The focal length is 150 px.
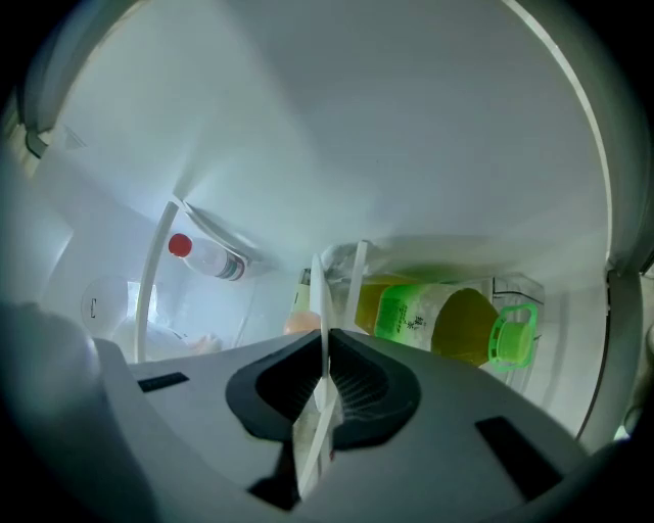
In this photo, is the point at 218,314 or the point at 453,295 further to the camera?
the point at 218,314

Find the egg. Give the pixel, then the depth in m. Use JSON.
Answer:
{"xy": [298, 323], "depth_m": 0.128}

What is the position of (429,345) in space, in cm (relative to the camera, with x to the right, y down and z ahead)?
(8.8, 7.6, 10.8)

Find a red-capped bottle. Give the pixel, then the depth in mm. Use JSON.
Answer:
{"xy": [205, 256], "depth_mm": 216}

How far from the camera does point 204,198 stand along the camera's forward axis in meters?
0.115

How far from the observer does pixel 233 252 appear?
284 millimetres

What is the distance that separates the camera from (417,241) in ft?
0.378

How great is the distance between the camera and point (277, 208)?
116 mm

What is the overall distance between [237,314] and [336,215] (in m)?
0.394

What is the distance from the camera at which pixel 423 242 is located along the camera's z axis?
115mm

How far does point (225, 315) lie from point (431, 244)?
46.3 cm

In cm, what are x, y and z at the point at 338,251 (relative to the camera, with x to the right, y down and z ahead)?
(1.3, -0.7, 17.4)

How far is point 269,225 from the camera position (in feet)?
0.491

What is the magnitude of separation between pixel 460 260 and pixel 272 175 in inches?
6.93

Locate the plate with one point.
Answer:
[319,291]

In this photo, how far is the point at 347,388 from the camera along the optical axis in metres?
0.080

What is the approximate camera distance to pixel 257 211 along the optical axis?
0.126 m

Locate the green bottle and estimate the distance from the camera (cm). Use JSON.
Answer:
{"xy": [441, 323], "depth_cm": 11.0}

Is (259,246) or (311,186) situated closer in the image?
(311,186)

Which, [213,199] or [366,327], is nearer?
[213,199]

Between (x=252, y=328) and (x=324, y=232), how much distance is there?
13.98 inches
